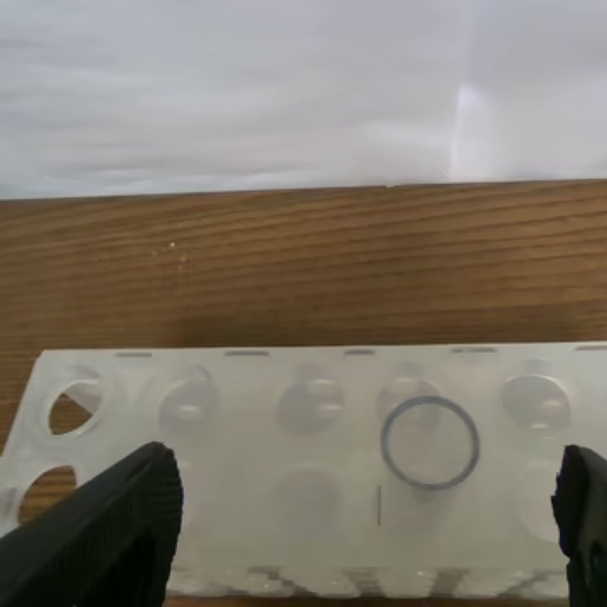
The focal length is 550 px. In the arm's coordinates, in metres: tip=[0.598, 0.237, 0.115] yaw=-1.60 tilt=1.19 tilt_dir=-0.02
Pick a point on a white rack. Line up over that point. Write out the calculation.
White rack: at (336, 508)
Going straight down, the gripper lands at: (381, 519)
Error right in the image ≈ -0.010 m
Error up in the image ≈ 0.003 m
Image right, in the arm's axes = (cos(yaw), sin(yaw)) = (cos(-1.60), sin(-1.60)) = (-0.029, -1.000)
Image up, in the arm's axes = (-sin(yaw), cos(yaw)) = (1.000, -0.029)
Move = error right · image right + error up · image up = -0.010 · (-0.029, -1.000) + 0.003 · (1.000, -0.029) = (0.003, 0.010) m
Goal = tip + move = (0.598, 0.237) + (0.003, 0.010) = (0.601, 0.247) m
Distance to move = √(0.003² + 0.010²) = 0.010 m
Lined up to begin with (within 0.02 m)? 0.010 < 0.02, so yes
